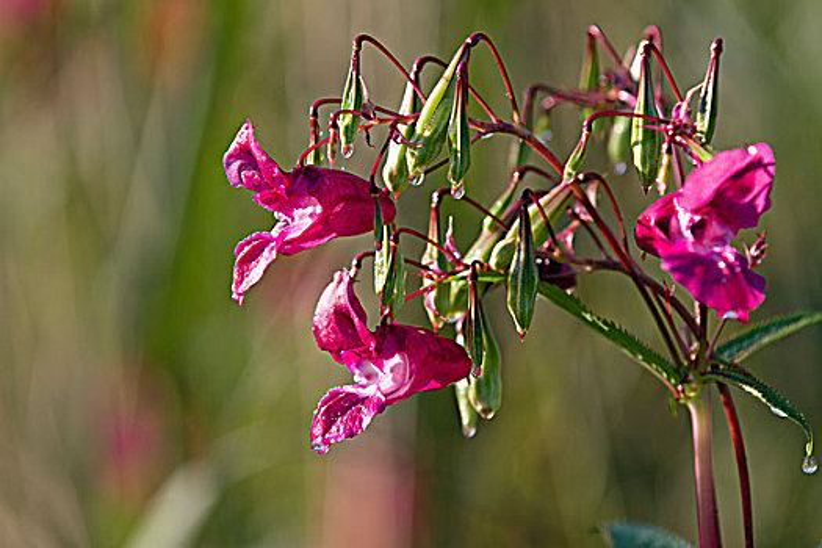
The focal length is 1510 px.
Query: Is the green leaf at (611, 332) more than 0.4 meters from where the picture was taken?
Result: no
